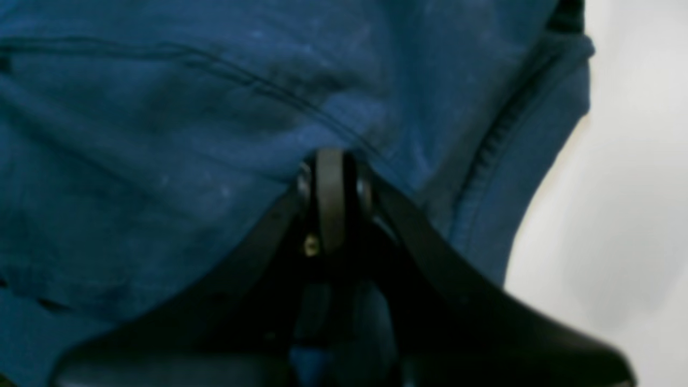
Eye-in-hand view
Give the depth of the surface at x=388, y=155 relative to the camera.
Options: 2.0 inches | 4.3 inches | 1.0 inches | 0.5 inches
4.3 inches
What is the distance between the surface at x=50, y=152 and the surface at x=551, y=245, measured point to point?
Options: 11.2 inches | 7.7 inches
7.7 inches
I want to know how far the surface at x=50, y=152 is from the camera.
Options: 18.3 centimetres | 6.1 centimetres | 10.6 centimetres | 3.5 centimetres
10.6 centimetres
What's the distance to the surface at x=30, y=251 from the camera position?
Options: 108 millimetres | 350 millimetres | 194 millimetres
108 millimetres
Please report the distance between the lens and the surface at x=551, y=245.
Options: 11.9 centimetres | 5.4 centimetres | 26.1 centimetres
11.9 centimetres
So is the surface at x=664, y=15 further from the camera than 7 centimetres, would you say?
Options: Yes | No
Yes
